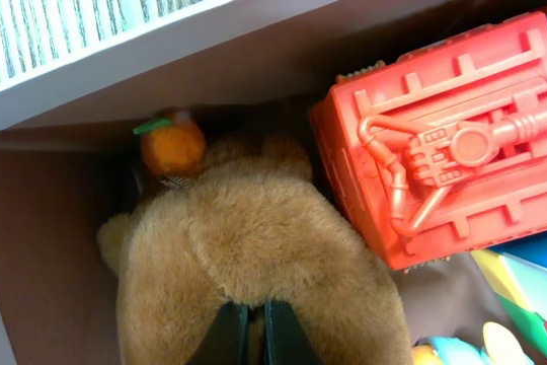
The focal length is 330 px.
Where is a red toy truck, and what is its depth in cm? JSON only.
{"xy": [449, 130], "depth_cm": 6.3}
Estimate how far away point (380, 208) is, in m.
0.07
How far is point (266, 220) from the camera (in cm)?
8.6
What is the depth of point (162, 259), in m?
0.09
